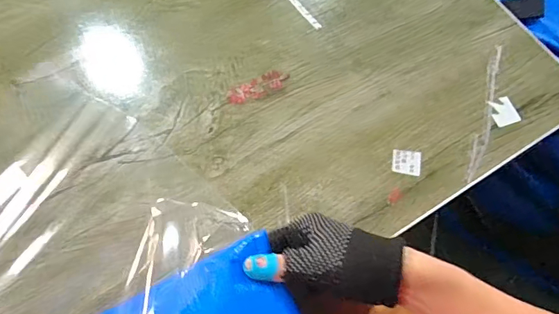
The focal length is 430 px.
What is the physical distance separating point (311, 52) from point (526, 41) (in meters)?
0.27

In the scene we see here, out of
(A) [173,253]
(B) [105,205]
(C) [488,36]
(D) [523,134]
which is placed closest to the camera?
(A) [173,253]

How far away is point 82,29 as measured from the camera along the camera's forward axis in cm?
49.9

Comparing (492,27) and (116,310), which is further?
(492,27)

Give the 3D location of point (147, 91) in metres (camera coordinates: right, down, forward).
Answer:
(-0.147, -0.073, 0.474)

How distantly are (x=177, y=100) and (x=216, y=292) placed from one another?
23.0cm

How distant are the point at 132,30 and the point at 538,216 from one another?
61.5cm

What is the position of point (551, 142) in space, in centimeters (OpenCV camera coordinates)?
(35.5, -1.9, 57.9)

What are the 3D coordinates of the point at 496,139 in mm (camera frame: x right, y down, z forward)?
(237, -19, 482)

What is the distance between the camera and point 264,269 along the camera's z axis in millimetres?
337

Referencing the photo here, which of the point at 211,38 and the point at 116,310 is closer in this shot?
the point at 116,310

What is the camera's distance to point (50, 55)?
1.589 feet

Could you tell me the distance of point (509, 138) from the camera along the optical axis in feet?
1.58

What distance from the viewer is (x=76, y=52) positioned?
48.6 cm

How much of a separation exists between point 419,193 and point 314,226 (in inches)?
5.86

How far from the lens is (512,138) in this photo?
1.583 ft

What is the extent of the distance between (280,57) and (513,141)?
0.27m

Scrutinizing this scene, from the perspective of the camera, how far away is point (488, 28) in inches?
21.46

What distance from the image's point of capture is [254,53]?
1.650 ft

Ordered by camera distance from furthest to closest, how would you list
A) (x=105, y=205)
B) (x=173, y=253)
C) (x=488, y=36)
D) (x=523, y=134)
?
(x=488, y=36) → (x=523, y=134) → (x=105, y=205) → (x=173, y=253)

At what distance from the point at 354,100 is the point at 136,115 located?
0.24m

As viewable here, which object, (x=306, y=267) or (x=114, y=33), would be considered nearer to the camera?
(x=306, y=267)

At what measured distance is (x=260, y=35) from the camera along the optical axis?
0.51 m
